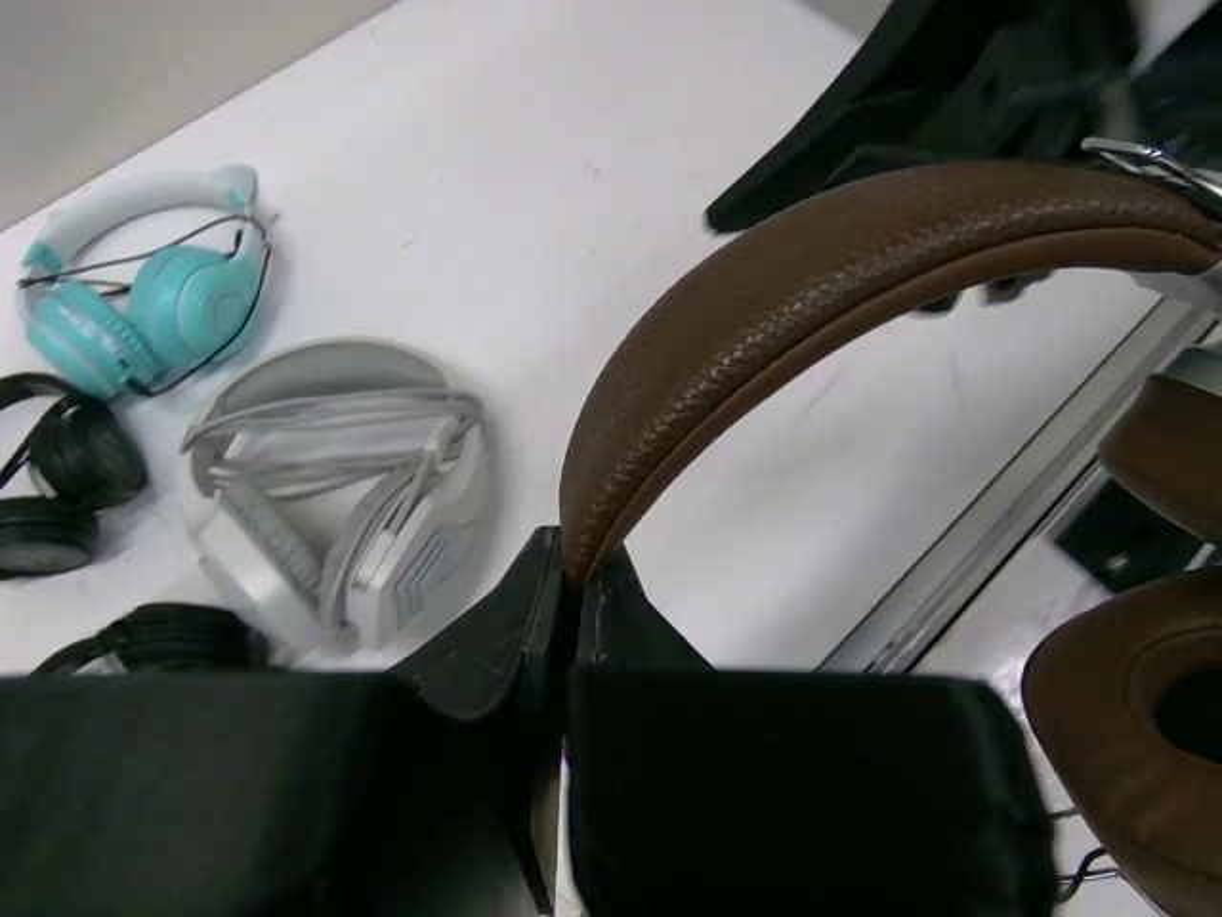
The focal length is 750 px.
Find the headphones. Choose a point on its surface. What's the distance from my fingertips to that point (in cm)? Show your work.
Where the fingertips would meet: at (580, 549), depth ≈ 14.9 cm
Headphones: at (193, 295), depth ≈ 51.1 cm
Forward = object depth − fingertip depth = 51.1 − 14.9 = 36.2 cm
Right of the fingertips ≈ -28.0 cm
Down from the fingertips ≈ -13.3 cm
Total distance = √(forward² + right² + down²) = √(36.2² + (-28.0)² + (-13.3)²) = 47.7 cm
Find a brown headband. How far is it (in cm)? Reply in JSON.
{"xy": [871, 249], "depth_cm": 9.8}
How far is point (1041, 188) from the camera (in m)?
0.098
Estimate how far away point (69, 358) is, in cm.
49.7
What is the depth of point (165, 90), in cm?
63.1
